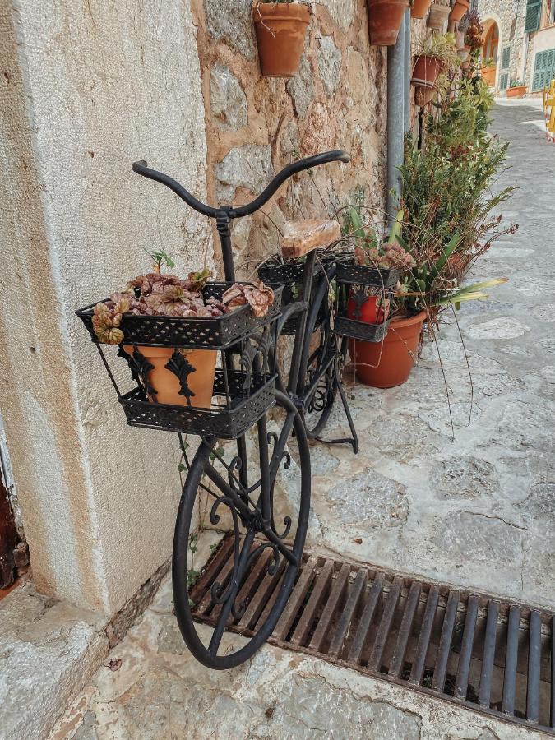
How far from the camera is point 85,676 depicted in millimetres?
1390

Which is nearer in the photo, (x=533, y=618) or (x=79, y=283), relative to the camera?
(x=79, y=283)

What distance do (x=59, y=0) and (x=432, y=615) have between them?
68.5 inches

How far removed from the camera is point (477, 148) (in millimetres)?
4957

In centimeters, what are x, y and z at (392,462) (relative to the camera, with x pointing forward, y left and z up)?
(222, -47, -37)

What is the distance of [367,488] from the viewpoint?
2082mm

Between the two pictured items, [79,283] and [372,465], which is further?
[372,465]

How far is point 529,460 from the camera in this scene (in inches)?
85.7

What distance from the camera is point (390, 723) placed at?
128cm

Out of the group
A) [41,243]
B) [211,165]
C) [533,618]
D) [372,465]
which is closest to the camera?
[41,243]

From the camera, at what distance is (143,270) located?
144 cm

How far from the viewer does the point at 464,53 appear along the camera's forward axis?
7.03 m

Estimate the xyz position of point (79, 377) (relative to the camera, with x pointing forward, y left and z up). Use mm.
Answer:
(1247, 449, -18)

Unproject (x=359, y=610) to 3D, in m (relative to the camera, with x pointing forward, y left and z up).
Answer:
(1.65, -0.25, -0.72)

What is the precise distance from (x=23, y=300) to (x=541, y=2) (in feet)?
86.4

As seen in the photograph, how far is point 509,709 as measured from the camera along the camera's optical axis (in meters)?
1.31

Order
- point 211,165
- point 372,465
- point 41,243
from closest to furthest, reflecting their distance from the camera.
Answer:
point 41,243 → point 211,165 → point 372,465

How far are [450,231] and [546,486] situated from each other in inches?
89.7

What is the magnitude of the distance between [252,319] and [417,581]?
1.06 m

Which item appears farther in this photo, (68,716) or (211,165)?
(211,165)

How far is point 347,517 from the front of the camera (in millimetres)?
1937

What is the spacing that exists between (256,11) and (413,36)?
126 inches

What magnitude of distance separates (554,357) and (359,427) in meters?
1.32
